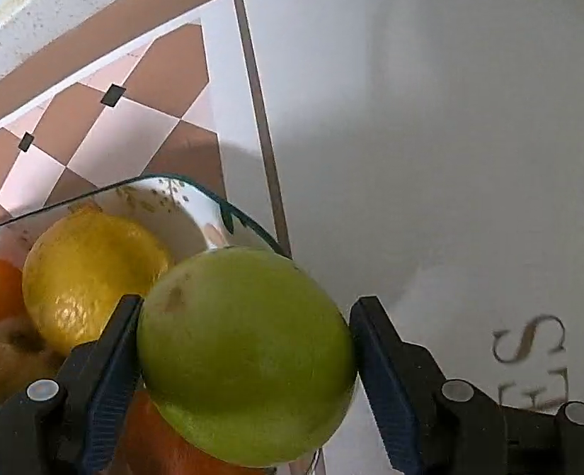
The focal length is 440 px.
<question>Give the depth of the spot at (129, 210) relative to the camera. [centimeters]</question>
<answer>about 17.8 cm</answer>
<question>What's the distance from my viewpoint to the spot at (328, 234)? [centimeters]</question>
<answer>about 17.0 cm</answer>
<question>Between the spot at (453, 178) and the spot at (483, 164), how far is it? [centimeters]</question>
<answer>about 1.3 cm</answer>
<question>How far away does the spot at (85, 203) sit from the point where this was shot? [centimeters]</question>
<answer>about 18.3 cm</answer>
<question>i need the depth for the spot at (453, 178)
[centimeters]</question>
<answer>about 15.3 cm</answer>
